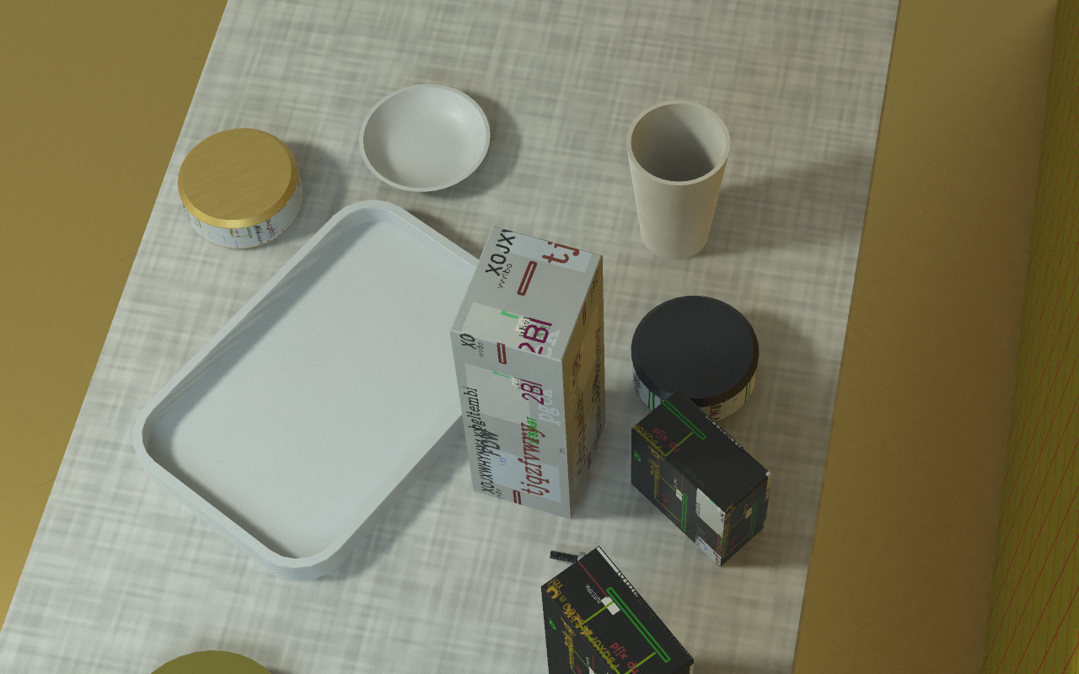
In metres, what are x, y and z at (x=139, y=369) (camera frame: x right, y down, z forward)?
(-0.274, 0.022, 1.420)

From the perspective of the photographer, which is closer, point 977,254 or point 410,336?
point 410,336

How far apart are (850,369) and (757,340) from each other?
860 millimetres

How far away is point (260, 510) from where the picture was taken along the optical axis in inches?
53.56

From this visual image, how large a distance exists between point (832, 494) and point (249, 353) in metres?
0.895

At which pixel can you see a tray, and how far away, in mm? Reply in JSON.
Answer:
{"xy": [318, 393], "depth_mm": 1402}

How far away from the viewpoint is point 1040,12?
2.445 m

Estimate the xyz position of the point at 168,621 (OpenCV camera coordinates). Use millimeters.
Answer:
(-238, 182, 1327)

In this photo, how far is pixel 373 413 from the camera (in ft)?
4.570

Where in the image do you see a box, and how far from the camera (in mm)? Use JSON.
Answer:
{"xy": [531, 370], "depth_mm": 1188}

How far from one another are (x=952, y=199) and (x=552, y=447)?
1167mm

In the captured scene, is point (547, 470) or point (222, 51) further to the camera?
point (222, 51)

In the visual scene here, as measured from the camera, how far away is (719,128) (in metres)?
1.374

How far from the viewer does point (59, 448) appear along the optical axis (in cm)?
220.4

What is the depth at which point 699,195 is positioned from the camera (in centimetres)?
136.7

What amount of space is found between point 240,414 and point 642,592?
29.8 centimetres

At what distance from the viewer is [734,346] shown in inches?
54.01

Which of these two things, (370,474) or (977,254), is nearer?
(370,474)

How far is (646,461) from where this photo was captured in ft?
4.303
